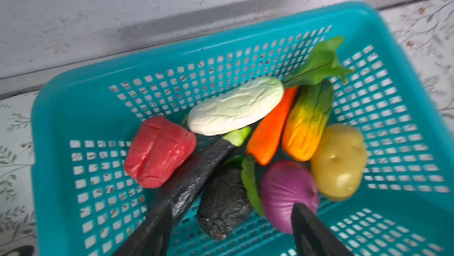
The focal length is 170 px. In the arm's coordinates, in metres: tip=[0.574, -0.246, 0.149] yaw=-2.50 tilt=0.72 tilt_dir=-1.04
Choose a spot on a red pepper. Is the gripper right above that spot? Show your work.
Red pepper: pixel (163, 143)
Going straight down, the gripper lands at: (221, 187)
Gap right in the picture: about -0.064 m
Gap up in the picture: about 0.044 m
Picture right, in the arm's axes = (cos(yaw), sin(yaw)) = (cos(-2.50), sin(-2.50)) = (-0.801, -0.598)
Picture up, in the arm's axes = (-sin(yaw), cos(yaw)) = (0.598, -0.801)
Move = gap right * picture right + gap up * picture up = -0.064 * (-0.801, -0.598) + 0.044 * (0.598, -0.801) = (0.078, 0.003) m
Goal = tip + move = (0.574, -0.246) + (0.078, 0.003) = (0.652, -0.243) m
Distance to move = sqrt(0.078^2 + 0.003^2) = 0.078 m
Lined up (within 0.02 m)? 0.078 >= 0.02, so no
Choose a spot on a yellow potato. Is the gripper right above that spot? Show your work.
Yellow potato: pixel (339, 157)
Going straight down, the gripper lands at: (221, 187)
Gap right in the picture: about 0.144 m
Gap up in the picture: about 0.029 m
Picture right, in the arm's axes = (cos(yaw), sin(yaw)) = (cos(-2.50), sin(-2.50)) = (-0.801, -0.598)
Picture up, in the arm's axes = (-sin(yaw), cos(yaw)) = (0.598, -0.801)
Move = gap right * picture right + gap up * picture up = 0.144 * (-0.801, -0.598) + 0.029 * (0.598, -0.801) = (-0.098, -0.109) m
Goal = tip + move = (0.574, -0.246) + (-0.098, -0.109) = (0.476, -0.355) m
Distance to move = sqrt((-0.098)^2 + (-0.109)^2) = 0.147 m
Lined up (within 0.02 m)? 0.147 >= 0.02, so no
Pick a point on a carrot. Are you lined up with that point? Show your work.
Carrot: pixel (262, 145)
Going straight down, the gripper lands at: (221, 187)
Gap right in the picture: about 0.052 m
Gap up in the picture: about 0.043 m
Picture right, in the arm's axes = (cos(yaw), sin(yaw)) = (cos(-2.50), sin(-2.50)) = (-0.801, -0.598)
Picture up, in the arm's axes = (-sin(yaw), cos(yaw)) = (0.598, -0.801)
Move = gap right * picture right + gap up * picture up = 0.052 * (-0.801, -0.598) + 0.043 * (0.598, -0.801) = (-0.016, -0.066) m
Goal = tip + move = (0.574, -0.246) + (-0.016, -0.066) = (0.558, -0.312) m
Distance to move = sqrt((-0.016)^2 + (-0.066)^2) = 0.068 m
Lined up (within 0.02 m)? 0.068 >= 0.02, so no
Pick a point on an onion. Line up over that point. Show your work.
Onion: pixel (288, 187)
Going straight down, the gripper lands at: (221, 187)
Gap right in the picture: about 0.072 m
Gap up in the picture: about -0.001 m
Picture right, in the arm's axes = (cos(yaw), sin(yaw)) = (cos(-2.50), sin(-2.50)) = (-0.801, -0.598)
Picture up, in the arm's axes = (-sin(yaw), cos(yaw)) = (0.598, -0.801)
Move = gap right * picture right + gap up * picture up = 0.072 * (-0.801, -0.598) + (-0.001) * (0.598, -0.801) = (-0.058, -0.042) m
Goal = tip + move = (0.574, -0.246) + (-0.058, -0.042) = (0.516, -0.288) m
Distance to move = sqrt((-0.058)^2 + (-0.042)^2) = 0.072 m
Lined up already (within 0.02 m)? 0.072 >= 0.02, so no
